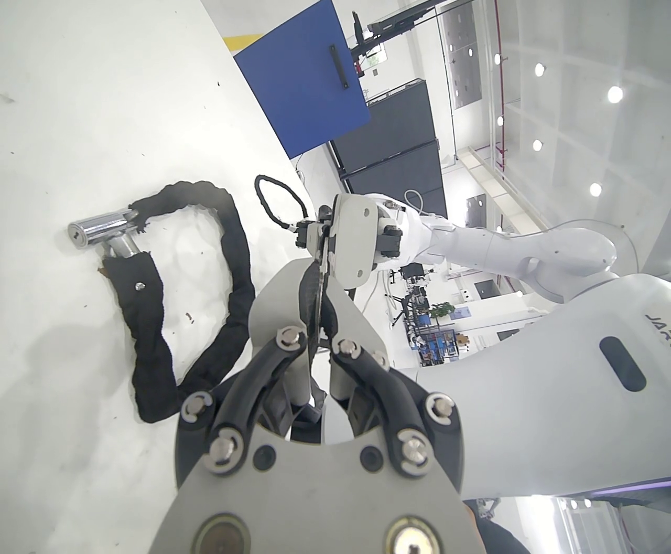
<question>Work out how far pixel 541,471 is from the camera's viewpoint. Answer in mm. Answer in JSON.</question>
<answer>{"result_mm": 302}</answer>
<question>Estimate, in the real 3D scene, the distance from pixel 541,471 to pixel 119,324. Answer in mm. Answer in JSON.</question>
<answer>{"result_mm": 509}</answer>
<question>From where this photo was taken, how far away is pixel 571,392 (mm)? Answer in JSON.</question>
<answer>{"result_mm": 298}</answer>
